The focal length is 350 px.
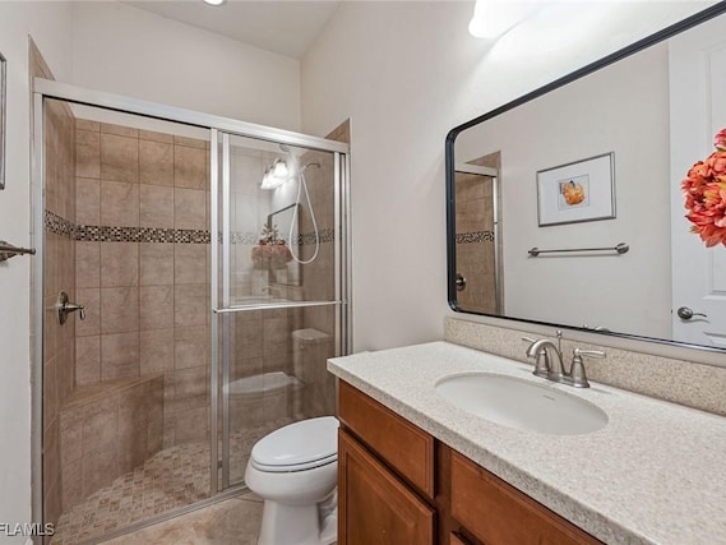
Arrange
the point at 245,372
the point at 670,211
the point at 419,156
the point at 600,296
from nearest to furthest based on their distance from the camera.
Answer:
the point at 670,211
the point at 600,296
the point at 419,156
the point at 245,372

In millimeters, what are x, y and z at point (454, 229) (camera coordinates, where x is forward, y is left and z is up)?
(1383, -372, 174)

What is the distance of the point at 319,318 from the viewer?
216 cm

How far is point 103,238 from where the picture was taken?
221cm

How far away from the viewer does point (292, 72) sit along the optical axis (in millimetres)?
2845

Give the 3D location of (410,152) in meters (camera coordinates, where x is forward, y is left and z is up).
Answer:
(1.63, -0.23, 0.57)

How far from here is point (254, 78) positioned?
106 inches

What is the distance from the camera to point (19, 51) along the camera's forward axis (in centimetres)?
127

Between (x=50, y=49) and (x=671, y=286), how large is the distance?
8.43 ft

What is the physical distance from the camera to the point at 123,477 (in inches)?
79.6

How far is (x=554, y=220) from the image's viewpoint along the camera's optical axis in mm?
1033

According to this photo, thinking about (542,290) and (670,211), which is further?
(542,290)

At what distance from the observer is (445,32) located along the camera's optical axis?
1402 millimetres

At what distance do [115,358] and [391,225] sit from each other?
1.91 metres

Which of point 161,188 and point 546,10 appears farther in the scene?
point 161,188

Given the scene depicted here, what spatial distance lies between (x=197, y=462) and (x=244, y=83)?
2.61 m

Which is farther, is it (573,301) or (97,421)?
(97,421)

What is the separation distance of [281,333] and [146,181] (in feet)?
4.47

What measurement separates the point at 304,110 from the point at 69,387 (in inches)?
94.2

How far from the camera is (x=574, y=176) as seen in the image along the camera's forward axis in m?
0.97

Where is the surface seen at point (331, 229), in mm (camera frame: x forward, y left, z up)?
(2137, 190, 266)

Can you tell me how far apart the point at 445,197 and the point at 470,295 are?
418 millimetres

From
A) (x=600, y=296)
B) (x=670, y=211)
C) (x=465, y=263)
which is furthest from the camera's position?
(x=465, y=263)
